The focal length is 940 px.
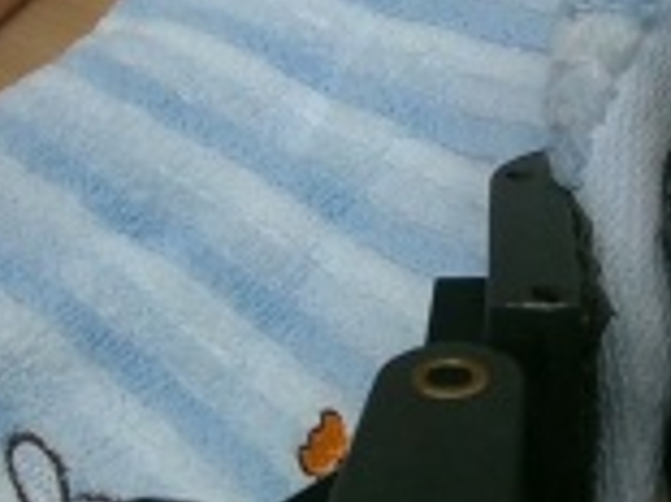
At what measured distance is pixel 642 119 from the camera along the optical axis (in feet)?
0.310

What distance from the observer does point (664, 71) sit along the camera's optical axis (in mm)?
96

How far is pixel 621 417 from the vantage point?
83 mm

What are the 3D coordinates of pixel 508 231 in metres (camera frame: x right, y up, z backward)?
(0.017, 0.002, -0.089)

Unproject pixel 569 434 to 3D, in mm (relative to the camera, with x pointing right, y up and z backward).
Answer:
(20, -15, -78)

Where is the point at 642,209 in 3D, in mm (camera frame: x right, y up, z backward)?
(30, 4, -90)

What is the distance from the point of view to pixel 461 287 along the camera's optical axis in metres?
0.092

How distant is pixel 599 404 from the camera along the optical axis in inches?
3.31

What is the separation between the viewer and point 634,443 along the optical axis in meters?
0.082

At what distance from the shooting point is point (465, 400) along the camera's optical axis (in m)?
0.069

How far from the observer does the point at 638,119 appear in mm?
94

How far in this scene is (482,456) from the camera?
0.206 feet
